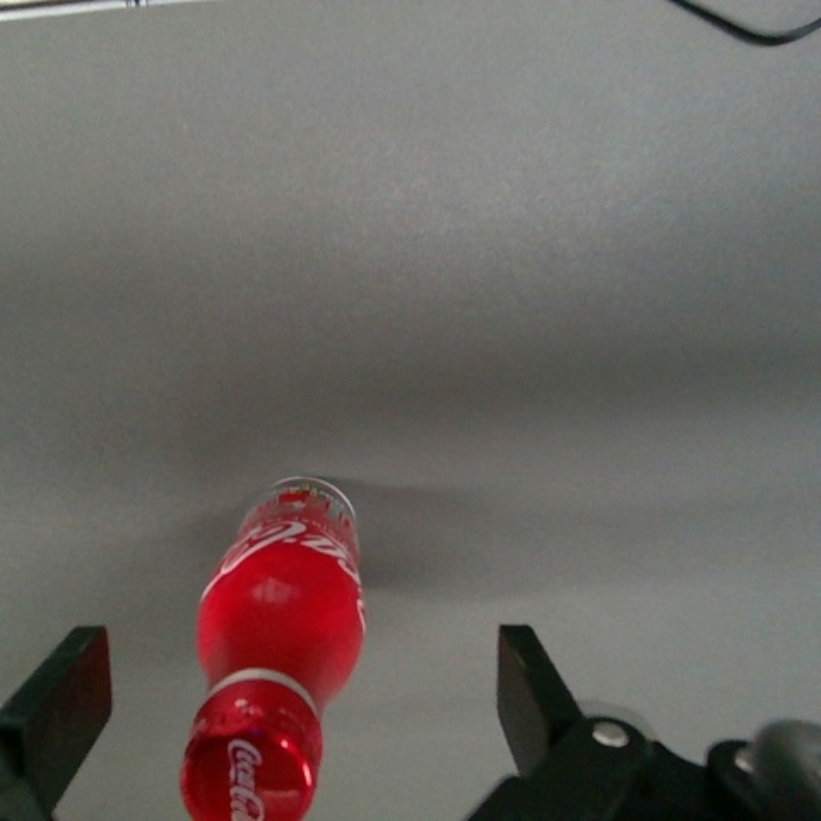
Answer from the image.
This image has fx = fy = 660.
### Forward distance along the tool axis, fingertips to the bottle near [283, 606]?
roughly 0.5 inches

